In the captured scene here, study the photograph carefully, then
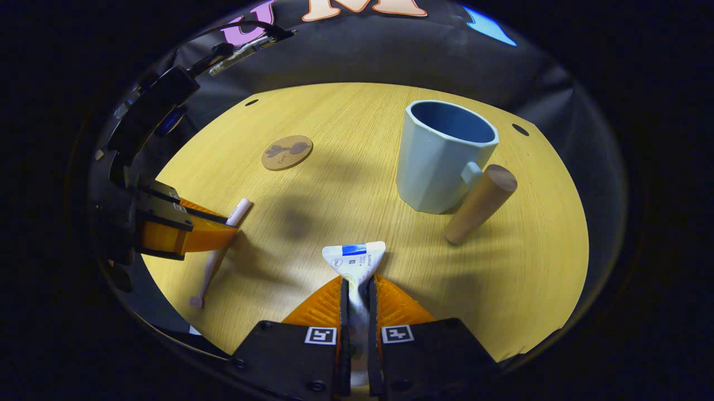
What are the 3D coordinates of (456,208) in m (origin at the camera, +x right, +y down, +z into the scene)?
(0.111, 0.004, 0.180)

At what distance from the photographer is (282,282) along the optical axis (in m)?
0.155

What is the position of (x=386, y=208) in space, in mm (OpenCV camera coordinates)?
(31, 4, 192)

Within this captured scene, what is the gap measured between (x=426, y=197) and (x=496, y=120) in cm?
38.5

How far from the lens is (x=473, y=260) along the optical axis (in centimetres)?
14.7

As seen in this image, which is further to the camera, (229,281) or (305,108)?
(305,108)

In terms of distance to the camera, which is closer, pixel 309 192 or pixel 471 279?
pixel 471 279

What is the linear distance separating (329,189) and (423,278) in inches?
6.06

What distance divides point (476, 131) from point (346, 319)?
19.4cm

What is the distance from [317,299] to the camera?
96 mm

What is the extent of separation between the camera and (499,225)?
0.530ft

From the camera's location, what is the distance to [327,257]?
131mm

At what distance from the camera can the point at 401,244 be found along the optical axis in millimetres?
168

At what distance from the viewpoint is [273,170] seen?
24.2 cm

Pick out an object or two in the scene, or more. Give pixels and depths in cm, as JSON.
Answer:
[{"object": "wooden handle", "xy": [479, 203], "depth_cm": 9.6}, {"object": "white toothpaste tube", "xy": [357, 258], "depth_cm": 12.9}, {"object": "pale blue cup", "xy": [440, 159], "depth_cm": 11.4}]

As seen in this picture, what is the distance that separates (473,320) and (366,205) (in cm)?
18.7

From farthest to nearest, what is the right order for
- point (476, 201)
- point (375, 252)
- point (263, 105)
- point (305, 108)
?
point (263, 105) > point (305, 108) > point (375, 252) > point (476, 201)

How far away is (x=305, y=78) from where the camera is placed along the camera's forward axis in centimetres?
45.5
